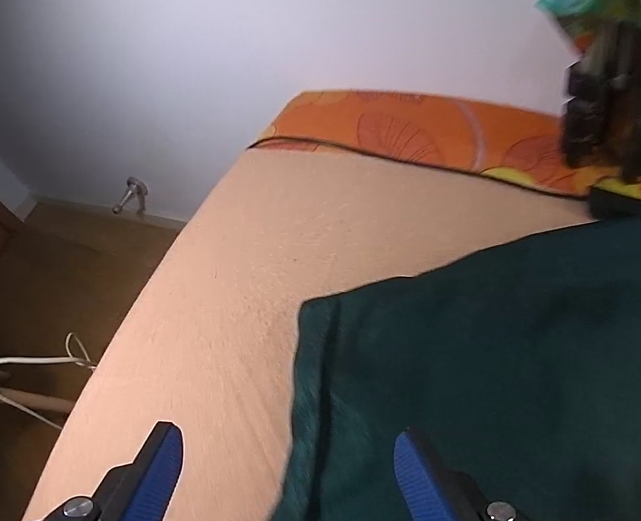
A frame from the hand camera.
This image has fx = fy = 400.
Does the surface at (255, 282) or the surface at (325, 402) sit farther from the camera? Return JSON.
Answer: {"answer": "surface at (255, 282)"}
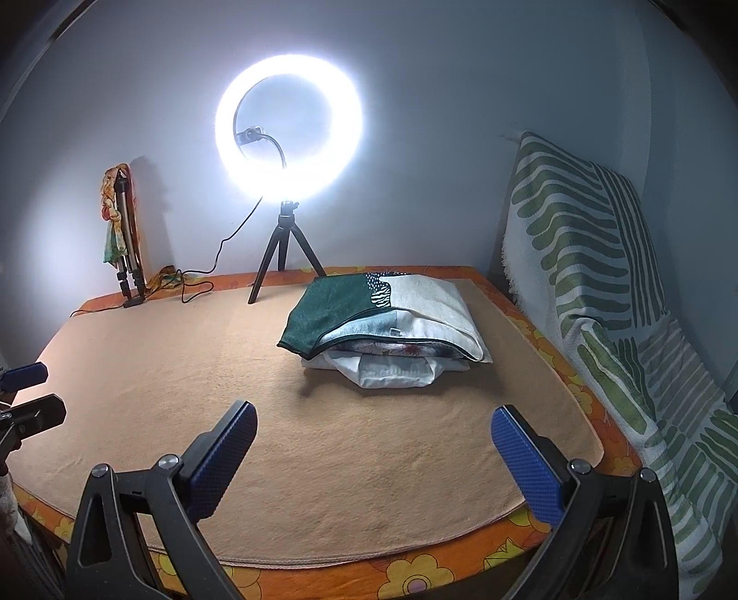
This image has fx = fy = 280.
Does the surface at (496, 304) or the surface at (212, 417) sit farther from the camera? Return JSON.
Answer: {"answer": "surface at (496, 304)"}
